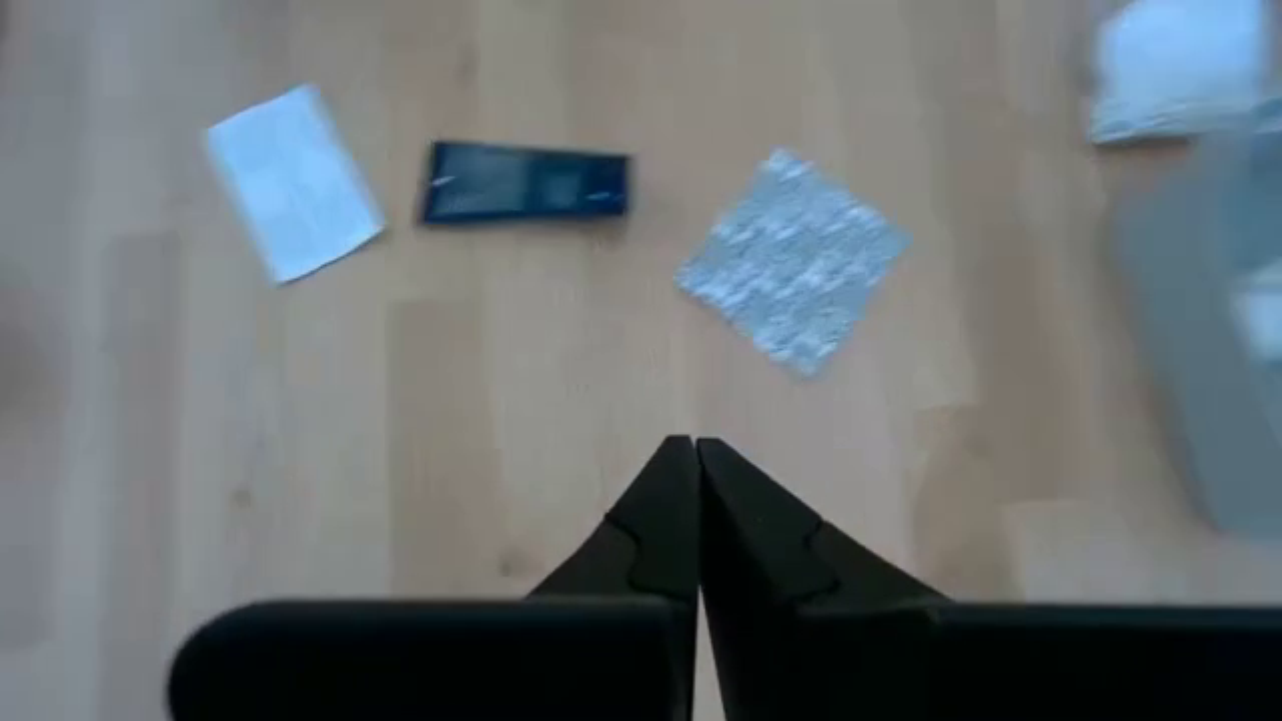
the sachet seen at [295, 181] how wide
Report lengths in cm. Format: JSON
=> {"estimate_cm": 5.9}
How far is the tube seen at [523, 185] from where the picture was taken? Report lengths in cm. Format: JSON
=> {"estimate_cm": 30.3}
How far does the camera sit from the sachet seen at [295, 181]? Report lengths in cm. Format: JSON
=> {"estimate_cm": 31.4}
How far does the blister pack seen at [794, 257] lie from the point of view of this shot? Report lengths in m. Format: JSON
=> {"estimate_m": 0.324}
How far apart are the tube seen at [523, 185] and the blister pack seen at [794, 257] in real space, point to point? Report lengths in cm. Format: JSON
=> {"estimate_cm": 13.6}
